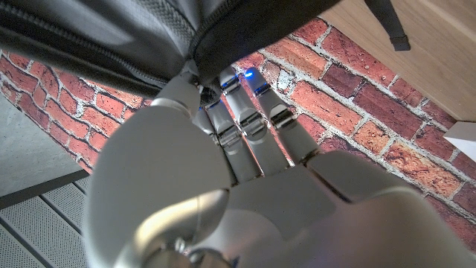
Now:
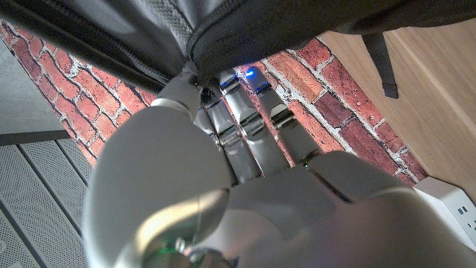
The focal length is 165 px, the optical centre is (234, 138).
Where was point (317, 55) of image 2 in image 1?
[314, 30]
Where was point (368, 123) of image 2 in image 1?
[381, 84]
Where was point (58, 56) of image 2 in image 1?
[62, 100]
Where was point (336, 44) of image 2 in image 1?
[332, 13]
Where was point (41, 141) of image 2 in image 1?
[60, 187]
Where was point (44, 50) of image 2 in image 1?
[48, 98]
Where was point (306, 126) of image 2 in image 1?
[317, 103]
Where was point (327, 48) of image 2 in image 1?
[323, 20]
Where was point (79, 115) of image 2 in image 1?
[94, 151]
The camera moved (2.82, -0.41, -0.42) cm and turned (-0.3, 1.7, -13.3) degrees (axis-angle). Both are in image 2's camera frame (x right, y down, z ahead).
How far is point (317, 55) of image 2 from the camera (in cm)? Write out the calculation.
Match in image 1: (314, 30)
Lens distortion: small, but non-square pixels can throw off triangulation
Estimated depth ≈ 44.6 cm
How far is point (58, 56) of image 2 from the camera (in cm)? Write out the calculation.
Match in image 1: (62, 100)
Lens distortion: small, but non-square pixels can throw off triangulation
Estimated depth ≈ 56.9 cm
